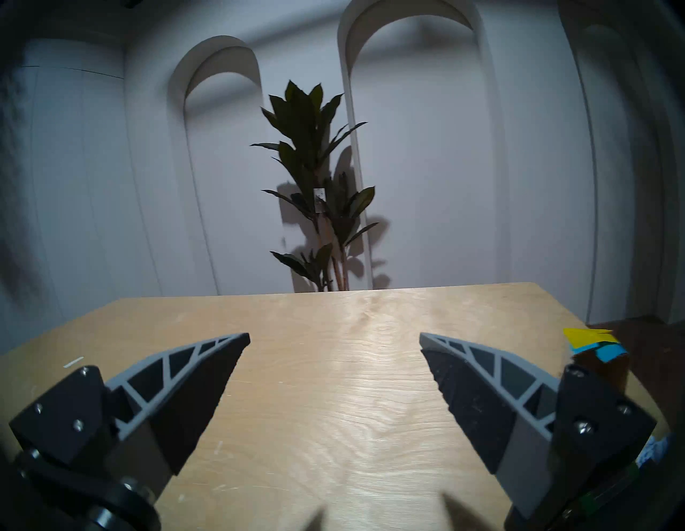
> How far back from the lens is the spot at (181, 75) in meters? Reply in plain English.
The depth of the spot at (181, 75) is 1.64 m.
> If you measured straight from the spot at (283, 356) to the spot at (348, 78) with a ruler, what would you get in meters? Reply in plain English.
The distance of the spot at (283, 356) from the spot at (348, 78) is about 1.67 m.
> The spot at (283, 356) — depth in meters? Reply in plain English.
The spot at (283, 356) is at a depth of 0.36 m.
> Find the depth of the spot at (360, 157). Measure in meters. Reply in plain English.
The spot at (360, 157) sits 1.60 m from the camera.
> So how far away from us is the spot at (124, 68) in this picture in meters? Reply in plain English.
The scene depth at the spot at (124, 68) is 1.61 m.
> Looking at this photo, what's the depth of the spot at (324, 487) in meters? Reply in plain English.
In camera coordinates, the spot at (324, 487) has a depth of 0.17 m.
> Pick the nearer of the spot at (348, 78) and the spot at (563, 120). Reply in plain English.
Weighing the spot at (348, 78) against the spot at (563, 120) for camera distance, the nearer is the spot at (563, 120).
